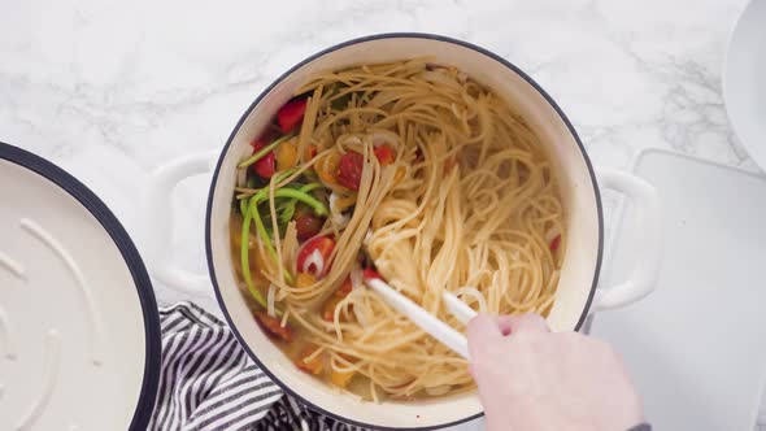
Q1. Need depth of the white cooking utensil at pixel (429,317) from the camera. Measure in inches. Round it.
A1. It's roughly 29in from the lens.

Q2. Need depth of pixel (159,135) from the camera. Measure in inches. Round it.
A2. It's roughly 32in from the lens.

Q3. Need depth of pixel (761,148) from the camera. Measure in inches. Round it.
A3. It's roughly 31in from the lens.

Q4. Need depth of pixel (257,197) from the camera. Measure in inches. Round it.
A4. It's roughly 30in from the lens.

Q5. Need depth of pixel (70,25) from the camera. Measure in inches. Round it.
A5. It's roughly 33in from the lens.

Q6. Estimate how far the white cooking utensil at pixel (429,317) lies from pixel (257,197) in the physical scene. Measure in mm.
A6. Roughly 130mm.

